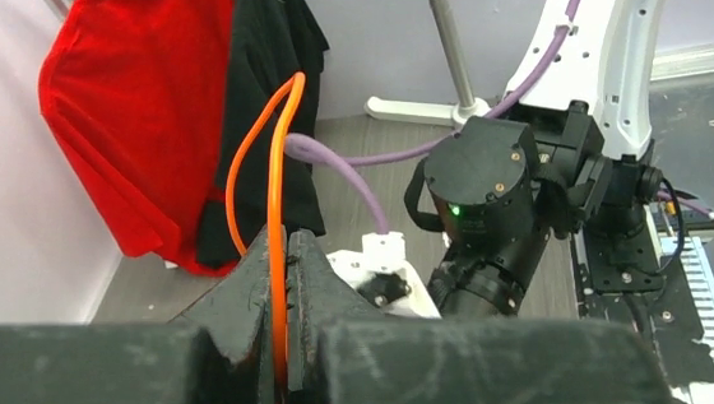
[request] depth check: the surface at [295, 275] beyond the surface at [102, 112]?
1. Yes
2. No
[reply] 2. No
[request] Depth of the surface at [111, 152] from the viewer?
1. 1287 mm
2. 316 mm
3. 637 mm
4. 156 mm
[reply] 3. 637 mm
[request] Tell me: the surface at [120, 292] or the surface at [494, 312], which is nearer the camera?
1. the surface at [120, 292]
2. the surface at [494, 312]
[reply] 2. the surface at [494, 312]
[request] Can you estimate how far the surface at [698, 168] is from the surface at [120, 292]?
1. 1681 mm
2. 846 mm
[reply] 2. 846 mm
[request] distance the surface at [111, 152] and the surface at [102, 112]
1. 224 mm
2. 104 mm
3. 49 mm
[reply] 3. 49 mm
